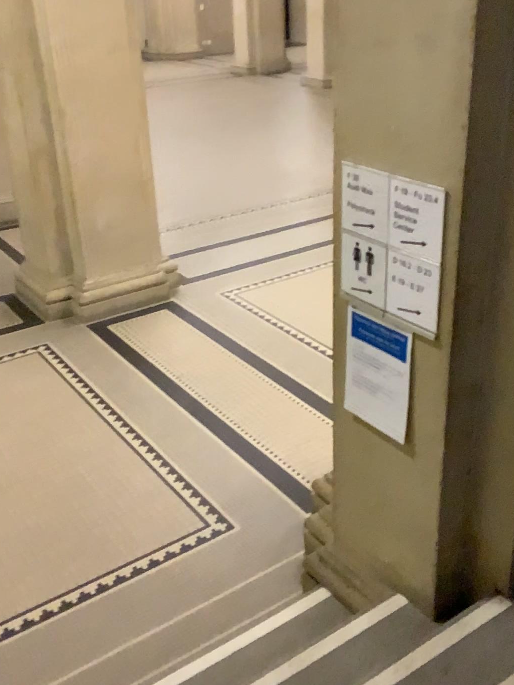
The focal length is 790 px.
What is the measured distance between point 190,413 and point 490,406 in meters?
2.47

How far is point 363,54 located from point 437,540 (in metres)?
1.56

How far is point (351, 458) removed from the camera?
2839mm

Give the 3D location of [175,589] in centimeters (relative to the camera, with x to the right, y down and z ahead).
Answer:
(-34, 103, 336)

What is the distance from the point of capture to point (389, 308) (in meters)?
2.43

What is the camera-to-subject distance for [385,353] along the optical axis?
2.50m

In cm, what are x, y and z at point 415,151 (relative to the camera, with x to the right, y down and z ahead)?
(43, -52, 214)

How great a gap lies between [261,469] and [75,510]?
0.94 m

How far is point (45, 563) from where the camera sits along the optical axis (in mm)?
3529

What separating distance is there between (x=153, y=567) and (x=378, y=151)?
6.96 feet

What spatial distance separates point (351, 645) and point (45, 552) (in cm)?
158

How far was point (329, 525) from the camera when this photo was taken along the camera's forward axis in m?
3.10

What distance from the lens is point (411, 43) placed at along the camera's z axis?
80.2 inches

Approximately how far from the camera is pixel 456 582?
8.95 feet

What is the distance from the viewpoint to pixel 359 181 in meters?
2.37

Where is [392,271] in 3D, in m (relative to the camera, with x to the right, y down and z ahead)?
(0.41, -0.21, 2.37)

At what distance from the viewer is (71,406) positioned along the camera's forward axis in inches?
186
